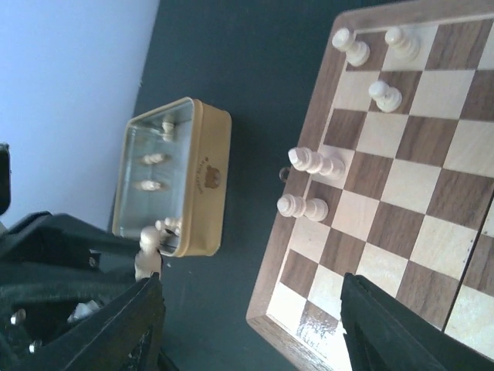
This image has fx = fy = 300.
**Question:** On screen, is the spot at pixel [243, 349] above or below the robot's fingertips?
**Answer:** below

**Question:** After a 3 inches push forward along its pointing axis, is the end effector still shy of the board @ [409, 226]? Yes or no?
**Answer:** yes

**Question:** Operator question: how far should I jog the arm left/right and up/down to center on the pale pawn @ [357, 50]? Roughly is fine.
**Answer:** 3 inches to the right / 3 inches up

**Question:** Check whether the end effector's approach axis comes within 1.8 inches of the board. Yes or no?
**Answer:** no

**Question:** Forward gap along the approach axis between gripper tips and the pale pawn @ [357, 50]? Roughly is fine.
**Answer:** 7 inches

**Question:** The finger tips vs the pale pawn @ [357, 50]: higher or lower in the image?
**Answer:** lower

